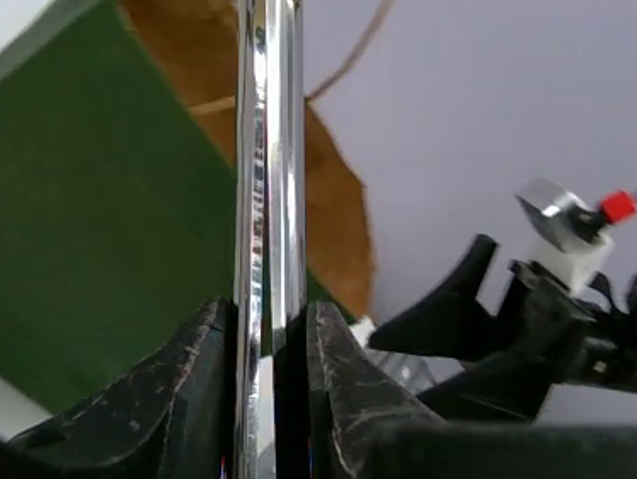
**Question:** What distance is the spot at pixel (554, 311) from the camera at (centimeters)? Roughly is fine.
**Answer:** I'd estimate 43 cm.

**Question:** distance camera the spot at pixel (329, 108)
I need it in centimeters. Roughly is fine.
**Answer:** Estimated at 90 cm.

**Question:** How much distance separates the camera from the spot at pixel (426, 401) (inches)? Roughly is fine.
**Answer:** Close to 17 in.

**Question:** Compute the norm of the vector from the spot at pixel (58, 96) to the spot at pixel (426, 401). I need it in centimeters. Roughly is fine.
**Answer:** Around 28 cm, point to point.

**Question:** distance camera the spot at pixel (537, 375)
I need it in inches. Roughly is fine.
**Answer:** Estimated at 17 in.

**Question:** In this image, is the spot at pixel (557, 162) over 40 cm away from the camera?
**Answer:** yep

